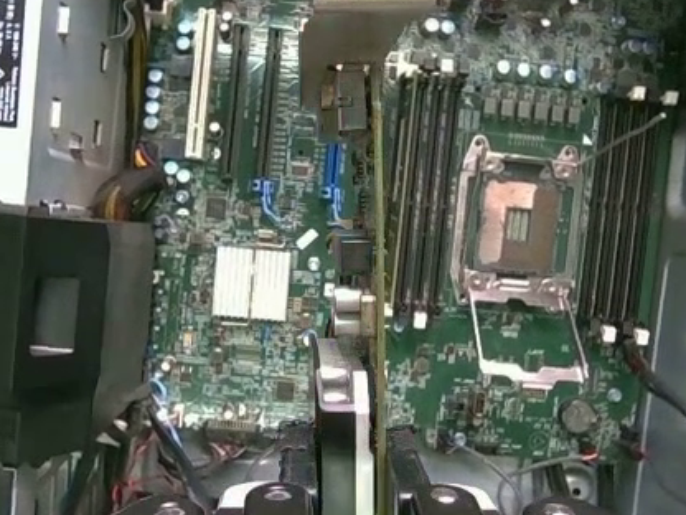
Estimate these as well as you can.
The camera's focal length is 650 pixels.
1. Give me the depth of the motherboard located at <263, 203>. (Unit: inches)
14.9 inches.
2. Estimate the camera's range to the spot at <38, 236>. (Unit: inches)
9.4 inches.
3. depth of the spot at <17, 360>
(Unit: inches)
9.4 inches.
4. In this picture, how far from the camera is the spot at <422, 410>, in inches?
15.8 inches.
